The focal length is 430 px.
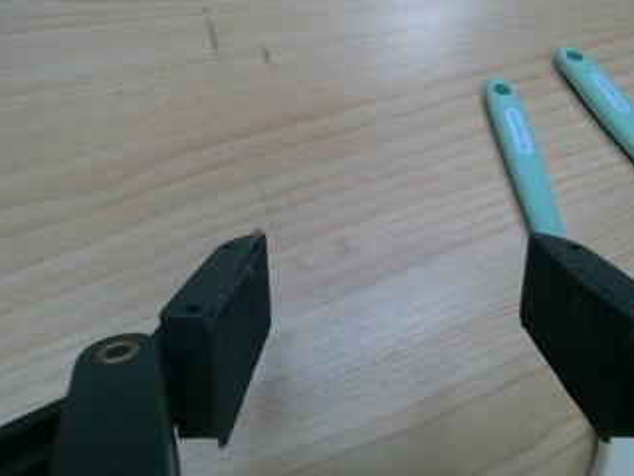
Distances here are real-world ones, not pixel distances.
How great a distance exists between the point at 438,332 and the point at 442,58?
0.132 m

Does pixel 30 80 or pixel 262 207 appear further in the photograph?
pixel 30 80

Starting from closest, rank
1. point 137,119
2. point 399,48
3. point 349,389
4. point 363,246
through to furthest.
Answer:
point 349,389
point 363,246
point 137,119
point 399,48

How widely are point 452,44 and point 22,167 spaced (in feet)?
0.624

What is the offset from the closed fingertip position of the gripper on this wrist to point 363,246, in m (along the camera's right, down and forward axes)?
(-0.002, -0.004, 0.042)

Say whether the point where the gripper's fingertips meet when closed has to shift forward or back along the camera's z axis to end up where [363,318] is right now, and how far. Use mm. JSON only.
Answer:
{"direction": "forward", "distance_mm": 30}

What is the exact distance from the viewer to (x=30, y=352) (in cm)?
13.7

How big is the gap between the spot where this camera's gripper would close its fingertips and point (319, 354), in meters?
0.042

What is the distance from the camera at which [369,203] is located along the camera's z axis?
0.532 feet

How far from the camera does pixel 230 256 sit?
0.294 feet

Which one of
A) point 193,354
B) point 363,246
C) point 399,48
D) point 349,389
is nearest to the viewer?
point 193,354

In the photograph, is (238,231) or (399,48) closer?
(238,231)

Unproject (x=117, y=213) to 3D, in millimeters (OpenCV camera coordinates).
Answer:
(-70, -9, 159)

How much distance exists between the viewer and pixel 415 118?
7.15 inches

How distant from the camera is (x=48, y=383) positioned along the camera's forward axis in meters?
0.133

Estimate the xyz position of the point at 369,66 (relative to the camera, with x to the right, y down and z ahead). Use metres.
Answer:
(0.024, -0.078, 0.195)

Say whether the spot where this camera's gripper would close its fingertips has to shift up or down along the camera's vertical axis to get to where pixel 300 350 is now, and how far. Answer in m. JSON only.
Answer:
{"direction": "down", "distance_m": 0.028}

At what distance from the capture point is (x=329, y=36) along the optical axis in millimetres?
203

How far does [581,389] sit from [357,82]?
153 mm

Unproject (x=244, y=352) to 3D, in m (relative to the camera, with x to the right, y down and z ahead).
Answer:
(-0.014, 0.022, 0.084)

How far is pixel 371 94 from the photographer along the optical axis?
0.614 feet

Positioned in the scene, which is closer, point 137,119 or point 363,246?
point 363,246

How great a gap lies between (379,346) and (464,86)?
0.414 feet

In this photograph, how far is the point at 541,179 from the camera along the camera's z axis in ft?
0.527

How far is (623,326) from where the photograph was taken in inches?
2.59

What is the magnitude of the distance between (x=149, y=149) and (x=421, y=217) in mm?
108

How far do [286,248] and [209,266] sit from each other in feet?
0.225
